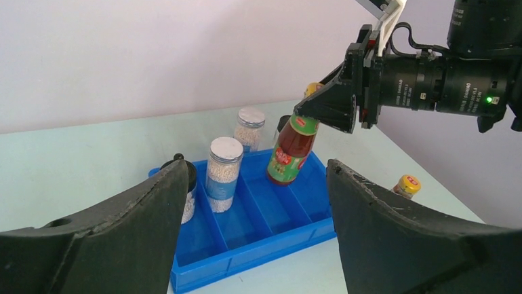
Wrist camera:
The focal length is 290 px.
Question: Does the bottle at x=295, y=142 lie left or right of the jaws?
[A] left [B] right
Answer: B

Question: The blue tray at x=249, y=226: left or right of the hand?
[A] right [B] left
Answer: B

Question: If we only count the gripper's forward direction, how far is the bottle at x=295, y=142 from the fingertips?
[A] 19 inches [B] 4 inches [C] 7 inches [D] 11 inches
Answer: C

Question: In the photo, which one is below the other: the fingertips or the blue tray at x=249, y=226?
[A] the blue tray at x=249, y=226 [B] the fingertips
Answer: A

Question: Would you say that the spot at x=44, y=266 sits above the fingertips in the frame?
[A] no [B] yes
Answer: A

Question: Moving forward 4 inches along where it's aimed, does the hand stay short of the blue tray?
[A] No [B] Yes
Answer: B

